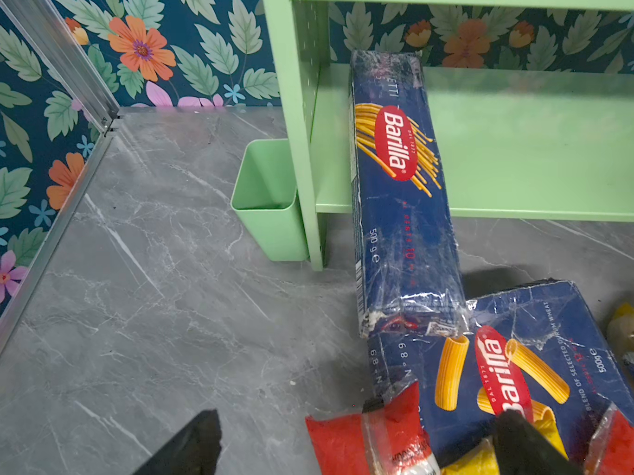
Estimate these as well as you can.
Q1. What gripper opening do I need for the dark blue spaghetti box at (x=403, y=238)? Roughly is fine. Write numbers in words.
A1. seven centimetres

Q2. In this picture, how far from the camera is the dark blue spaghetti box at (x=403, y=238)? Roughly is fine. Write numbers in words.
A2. twenty centimetres

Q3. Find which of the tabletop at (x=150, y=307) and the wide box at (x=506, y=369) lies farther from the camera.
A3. the tabletop

